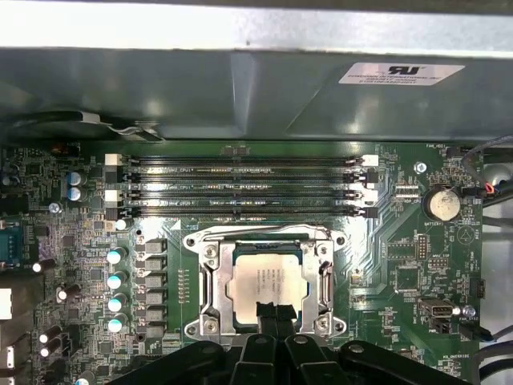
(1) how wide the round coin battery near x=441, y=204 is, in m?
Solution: My estimate is 0.024 metres.
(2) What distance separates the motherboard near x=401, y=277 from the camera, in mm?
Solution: The motherboard near x=401, y=277 sits about 208 millimetres away.
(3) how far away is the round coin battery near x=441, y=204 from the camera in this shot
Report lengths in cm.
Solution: Somewhere near 20.1 centimetres.
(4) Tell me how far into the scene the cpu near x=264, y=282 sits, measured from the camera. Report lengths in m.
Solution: The cpu near x=264, y=282 sits about 0.194 metres away.
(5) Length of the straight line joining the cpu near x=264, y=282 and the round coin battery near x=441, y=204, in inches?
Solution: Approximately 4.8 inches.
